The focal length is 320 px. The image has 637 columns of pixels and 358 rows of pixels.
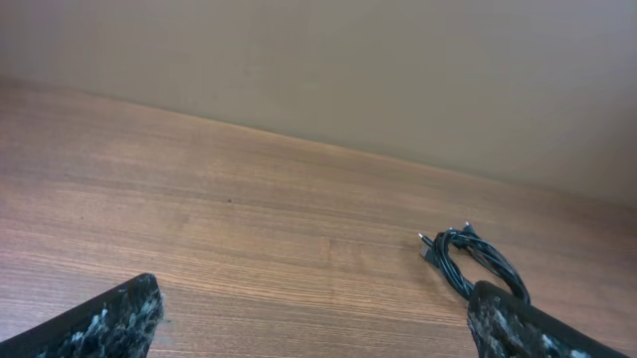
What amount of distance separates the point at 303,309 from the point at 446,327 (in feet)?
0.474

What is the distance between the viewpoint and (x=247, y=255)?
335mm

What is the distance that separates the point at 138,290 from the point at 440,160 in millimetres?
666

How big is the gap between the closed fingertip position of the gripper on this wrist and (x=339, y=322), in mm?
220

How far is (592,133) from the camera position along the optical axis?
0.657 m

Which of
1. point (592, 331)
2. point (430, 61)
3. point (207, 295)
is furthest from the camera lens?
point (430, 61)

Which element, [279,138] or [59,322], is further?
[279,138]

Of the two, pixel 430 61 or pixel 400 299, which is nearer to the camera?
pixel 400 299

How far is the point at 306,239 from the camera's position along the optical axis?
37.9 centimetres

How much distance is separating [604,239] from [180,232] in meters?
0.701

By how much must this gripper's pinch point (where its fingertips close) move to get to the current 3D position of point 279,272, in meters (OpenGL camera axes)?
(-0.040, -0.060, -0.230)

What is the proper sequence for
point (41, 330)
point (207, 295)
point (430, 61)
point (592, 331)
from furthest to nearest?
point (430, 61)
point (592, 331)
point (207, 295)
point (41, 330)

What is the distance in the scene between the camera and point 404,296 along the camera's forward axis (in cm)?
33.9

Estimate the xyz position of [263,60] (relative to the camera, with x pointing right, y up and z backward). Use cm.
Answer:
(-9.8, 20.9, -56.3)

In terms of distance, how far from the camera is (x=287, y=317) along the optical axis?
283mm

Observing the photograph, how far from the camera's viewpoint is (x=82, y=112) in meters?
0.506

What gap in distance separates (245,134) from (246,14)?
0.652 ft

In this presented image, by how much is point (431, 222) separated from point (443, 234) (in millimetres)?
84

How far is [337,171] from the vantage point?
547 mm

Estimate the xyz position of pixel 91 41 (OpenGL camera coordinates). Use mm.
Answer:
(-383, 233, -535)

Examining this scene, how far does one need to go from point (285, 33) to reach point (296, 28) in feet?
0.066

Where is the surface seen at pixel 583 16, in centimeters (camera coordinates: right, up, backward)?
(45.3, 28.0, -54.7)

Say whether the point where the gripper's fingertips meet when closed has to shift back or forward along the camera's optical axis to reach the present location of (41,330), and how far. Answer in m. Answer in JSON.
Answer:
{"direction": "back", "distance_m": 0.035}

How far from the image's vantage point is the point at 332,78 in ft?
1.913

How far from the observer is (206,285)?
0.955ft

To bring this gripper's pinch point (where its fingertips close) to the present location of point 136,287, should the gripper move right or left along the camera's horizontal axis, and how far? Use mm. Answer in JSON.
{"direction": "left", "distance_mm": 47}

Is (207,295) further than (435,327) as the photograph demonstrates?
No
